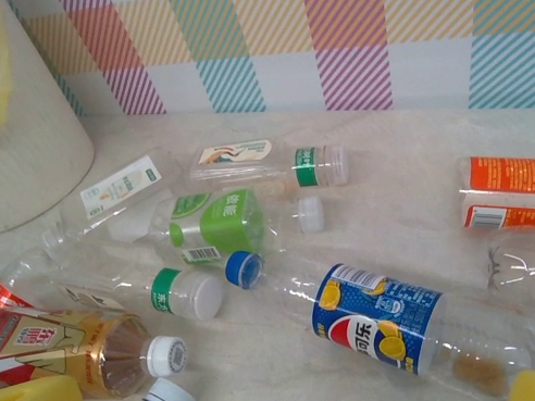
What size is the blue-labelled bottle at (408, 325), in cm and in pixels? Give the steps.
Actual span ≈ 22.6 cm
Edge pixels: (228, 265), (534, 367)
Apparent span = sqrt((534 - 228)^2 + (367 - 265)^2) = 323 px
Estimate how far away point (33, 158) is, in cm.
51.9
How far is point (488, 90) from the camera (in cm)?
47.5
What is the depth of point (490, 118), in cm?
46.3
